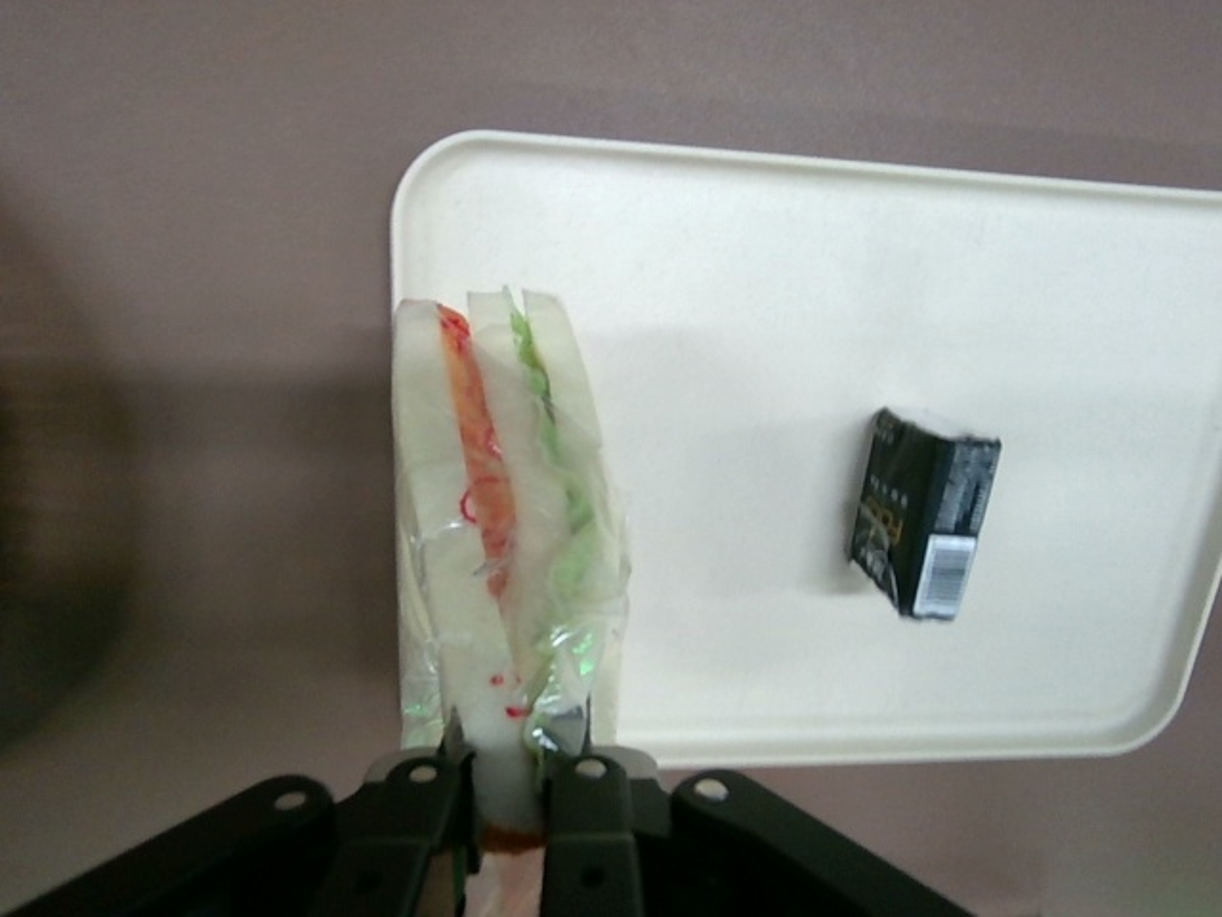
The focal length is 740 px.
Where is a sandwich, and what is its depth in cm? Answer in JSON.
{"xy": [501, 516], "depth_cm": 14.6}
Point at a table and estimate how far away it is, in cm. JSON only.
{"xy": [191, 383], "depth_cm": 28.5}
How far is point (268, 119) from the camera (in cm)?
26.3
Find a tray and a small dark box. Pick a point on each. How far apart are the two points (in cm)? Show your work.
Tray: pixel (802, 287), depth ~ 30.0 cm
Small dark box: pixel (925, 511), depth ~ 28.5 cm
Difference across the image ~ 10.0 cm
Depth difference = 30.0 - 28.5 = 1.5 cm
Straight-line distance = sqrt(difference across the image**2 + depth difference**2) = sqrt(10.0**2 + 1.5**2) = 10.1 cm
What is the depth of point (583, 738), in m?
0.131
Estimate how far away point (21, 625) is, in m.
0.304
